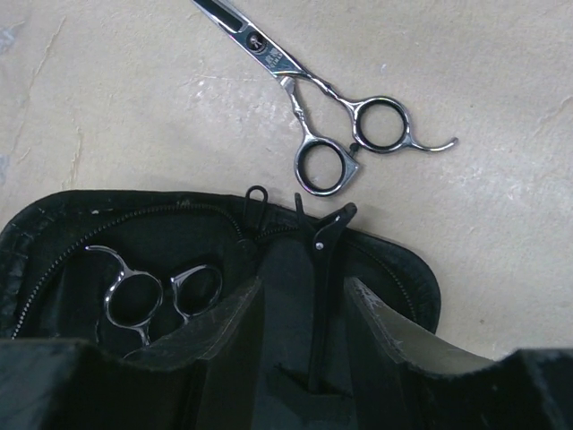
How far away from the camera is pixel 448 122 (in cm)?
16.4

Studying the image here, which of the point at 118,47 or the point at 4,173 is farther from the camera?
the point at 4,173

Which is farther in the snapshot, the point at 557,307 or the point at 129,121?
the point at 129,121

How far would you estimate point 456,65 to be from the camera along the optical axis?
0.160 m

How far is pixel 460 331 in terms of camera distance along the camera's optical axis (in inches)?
6.86

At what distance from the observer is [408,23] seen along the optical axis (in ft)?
0.537

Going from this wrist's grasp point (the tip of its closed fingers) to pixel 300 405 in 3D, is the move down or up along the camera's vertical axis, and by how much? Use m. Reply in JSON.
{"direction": "down", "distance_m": 0.066}

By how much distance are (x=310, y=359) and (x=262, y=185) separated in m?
0.088

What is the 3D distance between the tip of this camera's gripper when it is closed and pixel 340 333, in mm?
51

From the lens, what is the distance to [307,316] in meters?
0.187

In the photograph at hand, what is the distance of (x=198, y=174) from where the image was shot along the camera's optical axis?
0.200 metres

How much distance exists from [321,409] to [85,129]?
0.191 meters

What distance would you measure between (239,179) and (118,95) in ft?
0.259

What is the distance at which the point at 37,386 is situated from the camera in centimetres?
3.2

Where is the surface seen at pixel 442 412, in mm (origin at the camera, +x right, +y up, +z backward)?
(20, -25, -47)

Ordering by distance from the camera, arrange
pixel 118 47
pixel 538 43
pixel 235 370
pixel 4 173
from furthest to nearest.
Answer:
pixel 4 173, pixel 118 47, pixel 538 43, pixel 235 370

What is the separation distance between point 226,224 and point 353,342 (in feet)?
0.297

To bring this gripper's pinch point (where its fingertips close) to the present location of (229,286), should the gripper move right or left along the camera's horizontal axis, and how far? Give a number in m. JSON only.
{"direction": "left", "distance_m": 0.034}

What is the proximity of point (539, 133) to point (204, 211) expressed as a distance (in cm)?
14.8

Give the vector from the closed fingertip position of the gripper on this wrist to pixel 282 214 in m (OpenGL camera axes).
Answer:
(-0.008, 0.028, -0.039)

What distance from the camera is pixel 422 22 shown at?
0.162 m

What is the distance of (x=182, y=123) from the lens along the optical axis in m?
0.199

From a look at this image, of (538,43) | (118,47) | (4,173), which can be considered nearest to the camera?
(538,43)

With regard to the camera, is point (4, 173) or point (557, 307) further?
point (4, 173)

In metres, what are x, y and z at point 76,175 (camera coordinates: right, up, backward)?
(-0.116, 0.022, -0.221)

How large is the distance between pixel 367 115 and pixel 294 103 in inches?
1.32

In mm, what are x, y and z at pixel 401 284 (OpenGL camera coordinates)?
(53, -32, -175)
